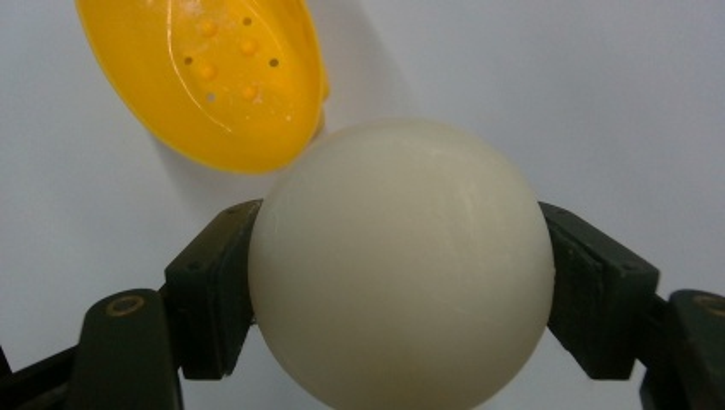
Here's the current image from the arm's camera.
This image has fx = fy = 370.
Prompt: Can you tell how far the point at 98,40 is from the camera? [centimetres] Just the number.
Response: 14.0

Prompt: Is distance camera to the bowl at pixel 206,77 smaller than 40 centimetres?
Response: Yes

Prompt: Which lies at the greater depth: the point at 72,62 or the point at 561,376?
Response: point at 72,62

